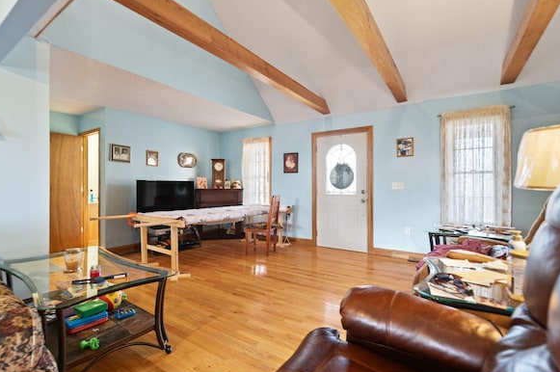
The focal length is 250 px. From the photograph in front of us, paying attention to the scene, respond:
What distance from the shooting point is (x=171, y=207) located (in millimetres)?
4580

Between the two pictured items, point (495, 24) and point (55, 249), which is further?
point (55, 249)

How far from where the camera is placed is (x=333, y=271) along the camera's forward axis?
338cm

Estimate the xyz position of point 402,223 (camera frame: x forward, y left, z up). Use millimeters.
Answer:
(4115, -1933, -590)

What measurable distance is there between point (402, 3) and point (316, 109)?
6.13 ft

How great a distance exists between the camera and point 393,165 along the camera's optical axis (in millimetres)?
4190

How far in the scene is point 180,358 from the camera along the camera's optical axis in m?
1.62

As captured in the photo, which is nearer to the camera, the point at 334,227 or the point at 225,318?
the point at 225,318

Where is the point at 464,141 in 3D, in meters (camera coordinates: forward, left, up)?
(3.67, -2.57, 0.63)

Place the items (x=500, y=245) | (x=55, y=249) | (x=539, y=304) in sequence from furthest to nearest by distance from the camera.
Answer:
(x=55, y=249)
(x=500, y=245)
(x=539, y=304)

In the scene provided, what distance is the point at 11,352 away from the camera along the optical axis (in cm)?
81

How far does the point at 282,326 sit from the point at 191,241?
11.0 ft

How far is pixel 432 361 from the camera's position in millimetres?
866

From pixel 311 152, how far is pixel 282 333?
3577 millimetres

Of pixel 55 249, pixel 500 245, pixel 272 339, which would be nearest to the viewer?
pixel 272 339

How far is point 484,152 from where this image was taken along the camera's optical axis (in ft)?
11.7

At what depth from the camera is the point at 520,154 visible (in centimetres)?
133

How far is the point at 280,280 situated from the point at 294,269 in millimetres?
491

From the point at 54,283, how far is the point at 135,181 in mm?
3249

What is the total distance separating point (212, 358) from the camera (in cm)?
162

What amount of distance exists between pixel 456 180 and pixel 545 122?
1138 millimetres

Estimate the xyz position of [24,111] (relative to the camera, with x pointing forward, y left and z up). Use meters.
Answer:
(2.17, 2.29, 0.67)

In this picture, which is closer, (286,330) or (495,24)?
(286,330)
